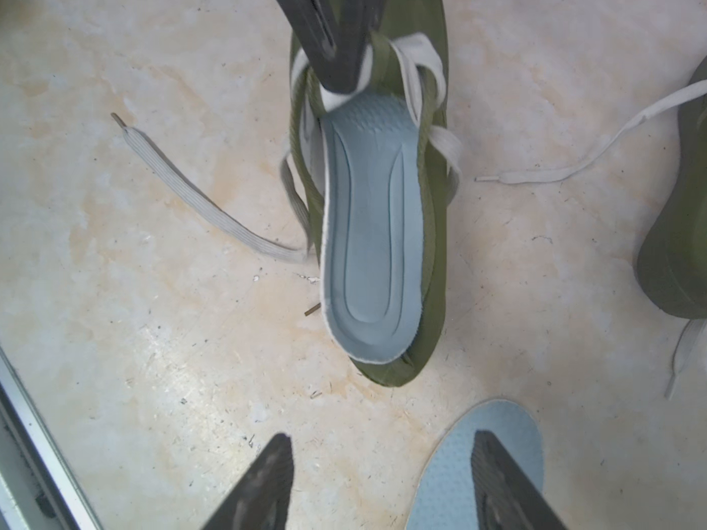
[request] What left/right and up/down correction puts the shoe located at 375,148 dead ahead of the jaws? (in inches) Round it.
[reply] left 0 / up 2
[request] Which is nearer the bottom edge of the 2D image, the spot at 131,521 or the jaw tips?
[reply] the spot at 131,521
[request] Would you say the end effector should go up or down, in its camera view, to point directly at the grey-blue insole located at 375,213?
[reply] up
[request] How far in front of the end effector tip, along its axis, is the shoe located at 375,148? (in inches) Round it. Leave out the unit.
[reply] 5
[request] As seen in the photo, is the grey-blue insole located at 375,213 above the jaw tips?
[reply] yes
